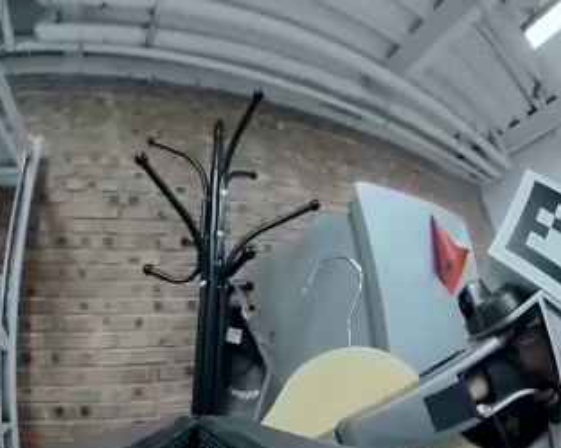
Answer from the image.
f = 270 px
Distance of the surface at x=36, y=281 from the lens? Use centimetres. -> About 62.5 centimetres
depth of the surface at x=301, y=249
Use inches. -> About 28.4 inches
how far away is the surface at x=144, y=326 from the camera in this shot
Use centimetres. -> About 76.3 centimetres
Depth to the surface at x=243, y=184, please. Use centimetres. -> About 123.2 centimetres
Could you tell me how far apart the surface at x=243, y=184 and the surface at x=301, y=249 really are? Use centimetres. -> About 60.4 centimetres
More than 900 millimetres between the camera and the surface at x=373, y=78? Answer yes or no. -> Yes
